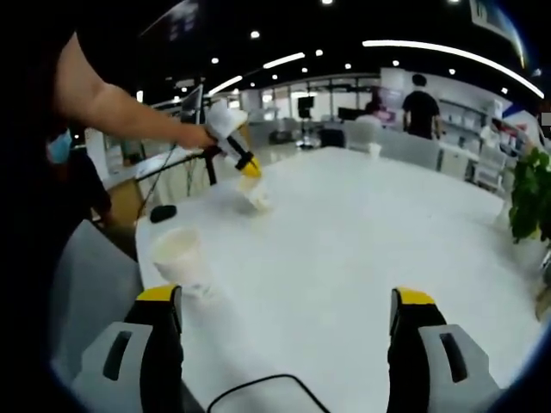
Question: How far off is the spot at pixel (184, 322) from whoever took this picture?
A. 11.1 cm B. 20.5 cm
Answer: B.

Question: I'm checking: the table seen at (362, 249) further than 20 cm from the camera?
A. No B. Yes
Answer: B.

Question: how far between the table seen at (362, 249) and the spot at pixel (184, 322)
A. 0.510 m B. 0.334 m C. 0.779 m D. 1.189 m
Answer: B.

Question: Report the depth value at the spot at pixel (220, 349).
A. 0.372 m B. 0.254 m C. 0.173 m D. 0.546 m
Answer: C.

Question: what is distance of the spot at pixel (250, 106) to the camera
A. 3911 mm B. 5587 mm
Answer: B.

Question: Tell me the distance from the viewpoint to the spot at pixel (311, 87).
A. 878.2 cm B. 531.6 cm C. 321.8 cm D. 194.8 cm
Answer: B.

